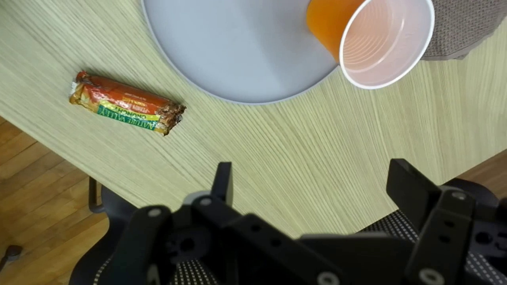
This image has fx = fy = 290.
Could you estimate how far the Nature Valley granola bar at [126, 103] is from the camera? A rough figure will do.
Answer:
13 inches
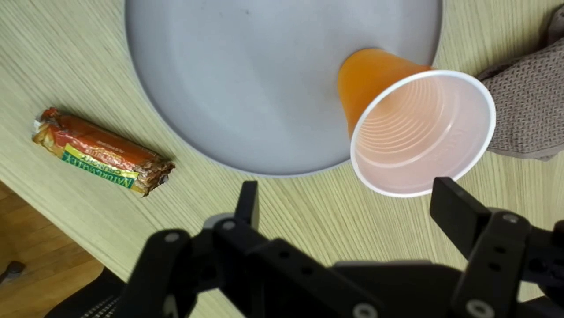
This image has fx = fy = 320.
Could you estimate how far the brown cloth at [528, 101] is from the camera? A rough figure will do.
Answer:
12 inches
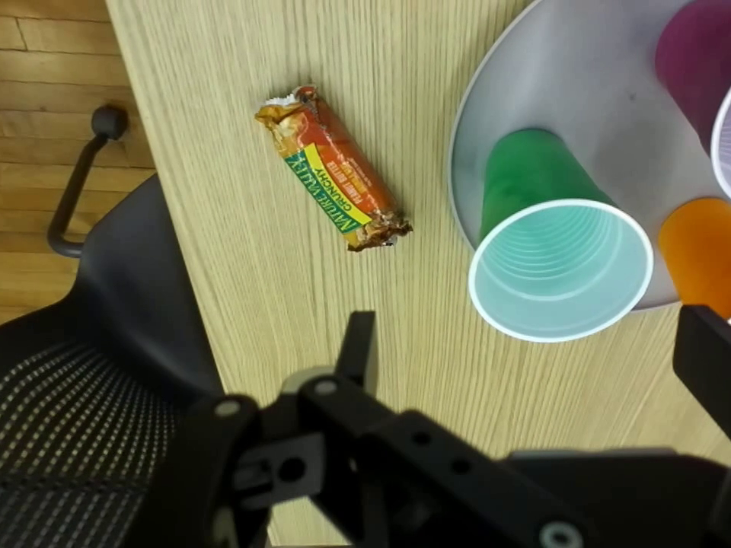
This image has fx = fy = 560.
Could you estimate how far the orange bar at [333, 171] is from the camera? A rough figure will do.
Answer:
14 inches
